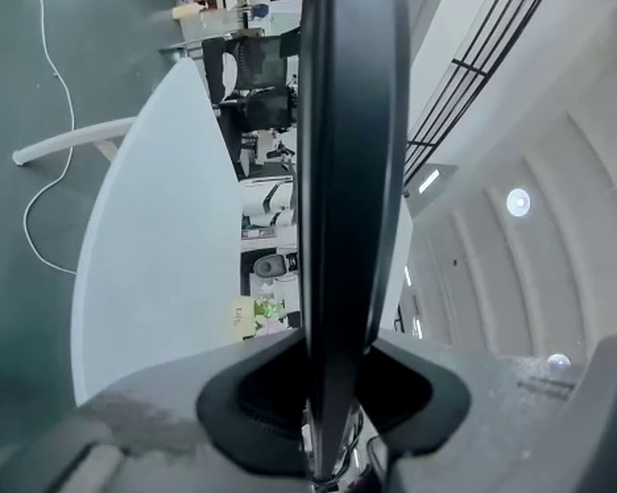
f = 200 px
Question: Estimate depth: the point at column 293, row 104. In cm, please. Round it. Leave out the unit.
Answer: 166

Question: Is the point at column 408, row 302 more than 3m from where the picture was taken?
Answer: Yes.

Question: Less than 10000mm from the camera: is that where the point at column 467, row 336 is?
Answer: Yes.

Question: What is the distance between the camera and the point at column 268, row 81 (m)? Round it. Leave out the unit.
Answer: 1.39

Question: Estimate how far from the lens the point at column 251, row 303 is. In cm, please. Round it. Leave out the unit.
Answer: 55

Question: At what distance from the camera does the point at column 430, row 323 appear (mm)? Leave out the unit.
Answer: 5916

